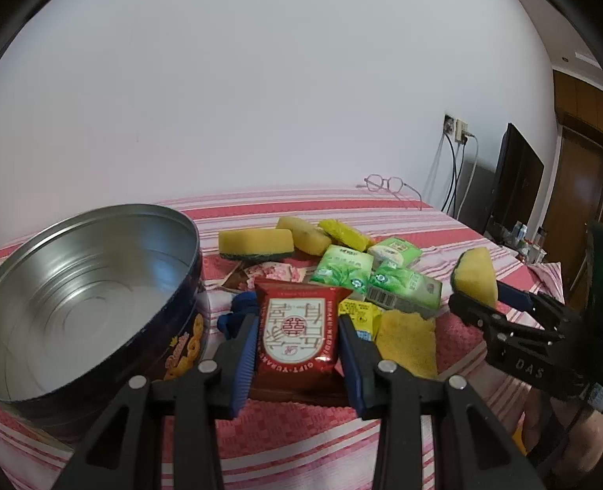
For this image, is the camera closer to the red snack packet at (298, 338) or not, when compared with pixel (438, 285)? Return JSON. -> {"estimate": true}
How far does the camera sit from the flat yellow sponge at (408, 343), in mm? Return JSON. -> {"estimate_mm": 147}
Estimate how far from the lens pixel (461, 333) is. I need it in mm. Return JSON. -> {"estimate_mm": 189}
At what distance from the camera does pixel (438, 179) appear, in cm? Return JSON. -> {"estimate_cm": 81.1}
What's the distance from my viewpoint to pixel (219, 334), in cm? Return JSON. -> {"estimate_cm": 17.2}
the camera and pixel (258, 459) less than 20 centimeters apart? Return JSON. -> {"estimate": true}
